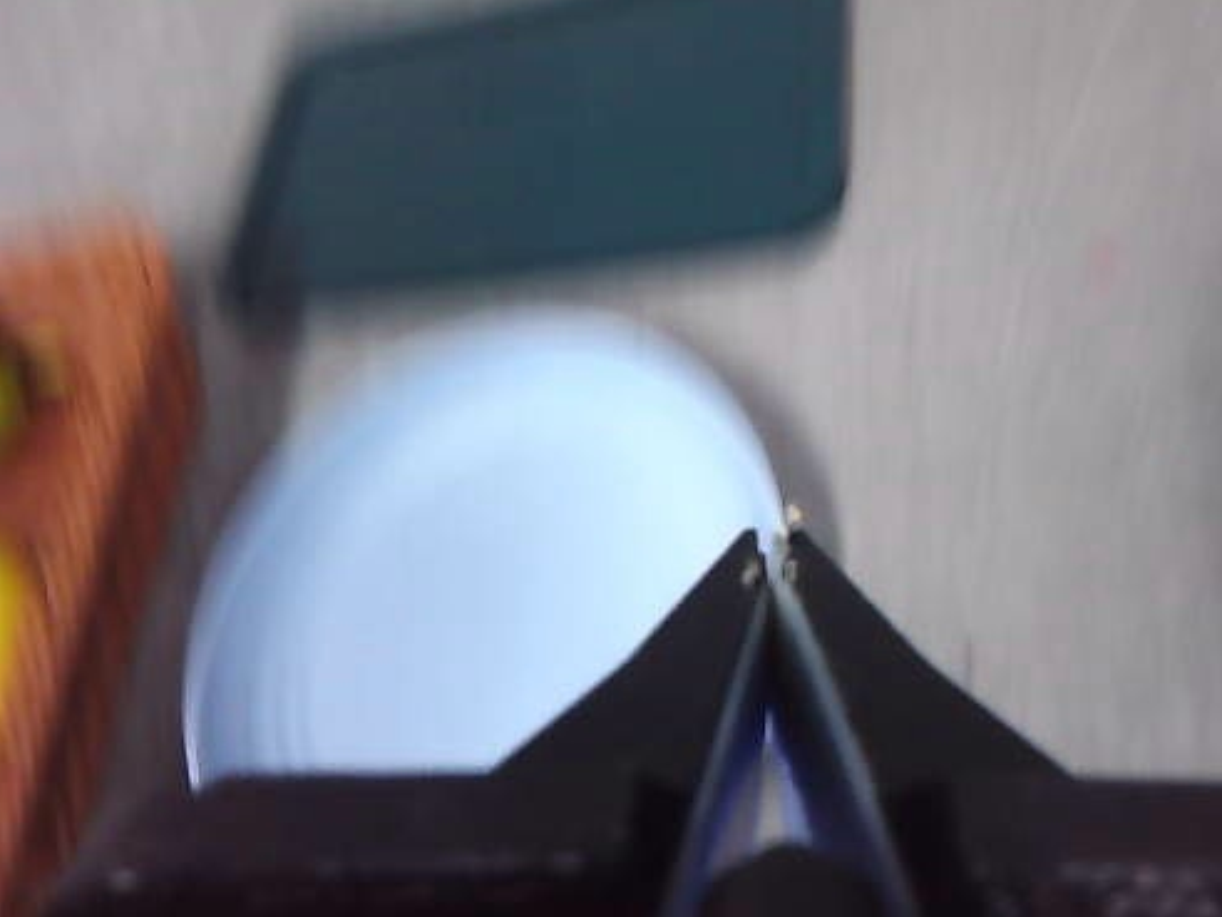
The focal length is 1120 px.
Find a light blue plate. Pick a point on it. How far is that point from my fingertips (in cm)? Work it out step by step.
Where the fingertips would meet: at (781, 611), depth ~ 12.3 cm
Light blue plate: at (445, 562), depth ~ 37.4 cm
Ahead = object depth - fingertip depth = 37.4 - 12.3 = 25.1 cm
Right of the fingertips ~ -11.0 cm
Down from the fingertips ~ 4.4 cm
Total distance = sqrt(ahead**2 + right**2 + down**2) = sqrt(25.1**2 + (-11.0)**2 + 4.4**2) = 27.8 cm
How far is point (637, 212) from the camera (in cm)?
40.4
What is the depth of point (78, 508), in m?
0.351
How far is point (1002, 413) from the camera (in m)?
0.337
